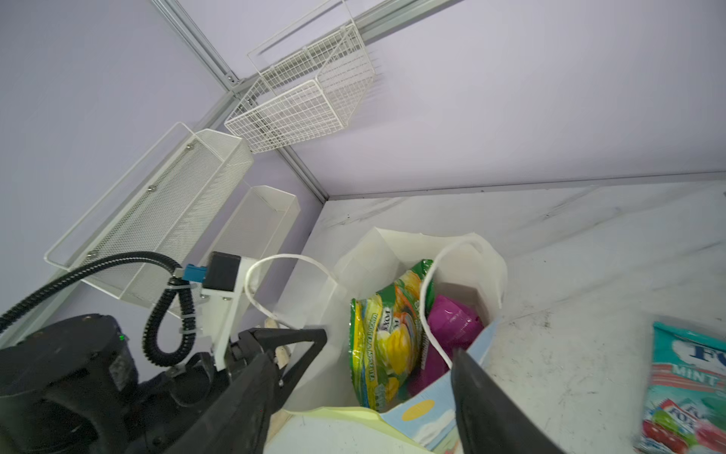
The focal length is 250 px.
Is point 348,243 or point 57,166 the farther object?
point 348,243

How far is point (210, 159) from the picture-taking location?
586 millimetres

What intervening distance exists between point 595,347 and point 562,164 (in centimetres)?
31.4

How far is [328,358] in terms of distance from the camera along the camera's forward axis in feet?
0.972

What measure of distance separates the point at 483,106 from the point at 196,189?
0.616m

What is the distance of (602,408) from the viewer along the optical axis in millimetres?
324

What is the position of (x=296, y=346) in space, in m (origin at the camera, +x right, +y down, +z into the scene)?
(-0.067, 0.126, 0.275)

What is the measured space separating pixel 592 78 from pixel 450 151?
0.817 ft

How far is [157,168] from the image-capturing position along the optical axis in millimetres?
524

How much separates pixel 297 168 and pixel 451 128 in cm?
49.1

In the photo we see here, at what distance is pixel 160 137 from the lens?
21.03 inches

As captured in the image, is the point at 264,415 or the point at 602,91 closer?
the point at 264,415

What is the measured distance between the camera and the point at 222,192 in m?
0.502

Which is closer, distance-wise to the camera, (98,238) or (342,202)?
(98,238)

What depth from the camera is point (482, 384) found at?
0.244ft

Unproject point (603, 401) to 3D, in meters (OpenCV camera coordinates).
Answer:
(0.315, 0.216, 0.326)

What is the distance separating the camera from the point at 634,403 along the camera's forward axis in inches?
12.33

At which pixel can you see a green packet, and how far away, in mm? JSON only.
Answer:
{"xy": [385, 334], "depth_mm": 282}
